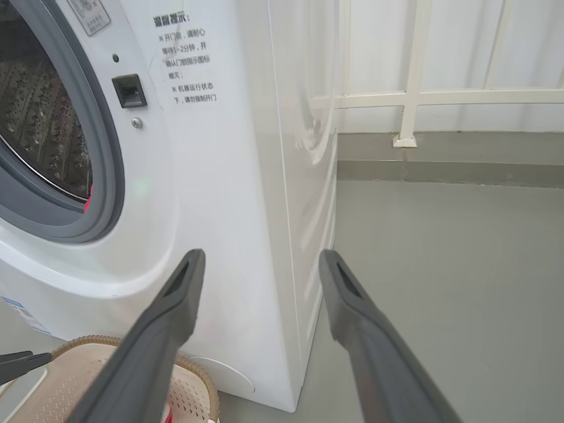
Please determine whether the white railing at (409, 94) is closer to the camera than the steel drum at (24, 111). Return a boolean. False
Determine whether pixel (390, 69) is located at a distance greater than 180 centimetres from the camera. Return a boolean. False
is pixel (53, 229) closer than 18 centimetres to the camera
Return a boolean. False
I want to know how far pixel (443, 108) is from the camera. 98.5 centimetres.
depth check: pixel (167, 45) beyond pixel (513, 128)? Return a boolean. False
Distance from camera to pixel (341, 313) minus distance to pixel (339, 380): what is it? -37.7 centimetres.
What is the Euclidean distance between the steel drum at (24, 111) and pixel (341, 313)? 61.1 centimetres.
